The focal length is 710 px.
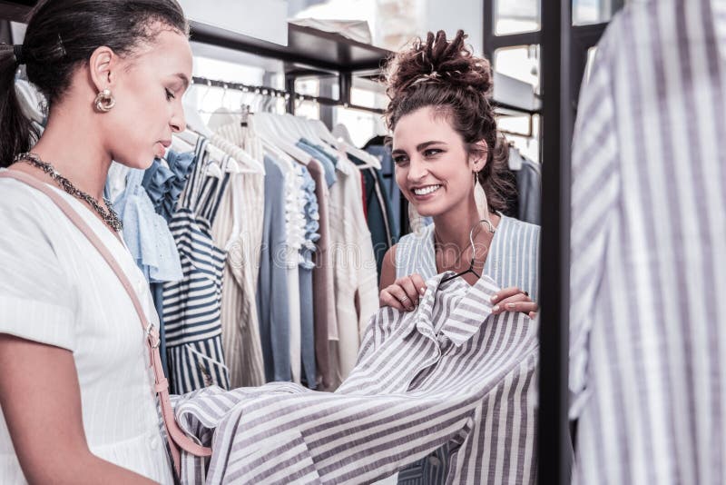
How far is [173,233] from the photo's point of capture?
2258 mm

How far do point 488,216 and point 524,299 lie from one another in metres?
0.70

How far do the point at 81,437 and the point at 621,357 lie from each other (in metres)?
0.61

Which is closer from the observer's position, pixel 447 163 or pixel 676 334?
pixel 676 334

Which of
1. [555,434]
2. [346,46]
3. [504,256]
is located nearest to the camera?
[555,434]

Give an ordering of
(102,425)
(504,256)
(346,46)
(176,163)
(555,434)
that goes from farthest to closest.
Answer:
1. (346,46)
2. (176,163)
3. (504,256)
4. (102,425)
5. (555,434)

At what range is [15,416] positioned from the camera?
31.3 inches

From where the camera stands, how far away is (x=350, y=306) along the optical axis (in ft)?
9.32

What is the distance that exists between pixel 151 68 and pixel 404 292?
0.65 m

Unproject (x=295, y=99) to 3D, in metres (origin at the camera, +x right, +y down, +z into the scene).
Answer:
(-0.29, -0.61, 3.05)

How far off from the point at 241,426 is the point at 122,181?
1.21m

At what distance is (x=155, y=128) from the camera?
1044mm

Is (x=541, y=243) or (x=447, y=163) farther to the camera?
(x=447, y=163)

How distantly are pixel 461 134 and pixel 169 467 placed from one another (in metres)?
1.22

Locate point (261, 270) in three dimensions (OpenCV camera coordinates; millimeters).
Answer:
(-363, 99, 2562)

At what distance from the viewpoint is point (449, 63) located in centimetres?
195

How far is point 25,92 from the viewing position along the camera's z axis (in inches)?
77.4

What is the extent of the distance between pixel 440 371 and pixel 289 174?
4.75 ft

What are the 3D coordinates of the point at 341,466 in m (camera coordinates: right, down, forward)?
(-0.03, 0.33, 1.06)

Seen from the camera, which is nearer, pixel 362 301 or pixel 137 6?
pixel 137 6

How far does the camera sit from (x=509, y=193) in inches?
108

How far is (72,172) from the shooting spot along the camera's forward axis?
100 cm

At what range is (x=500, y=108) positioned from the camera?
3195 mm
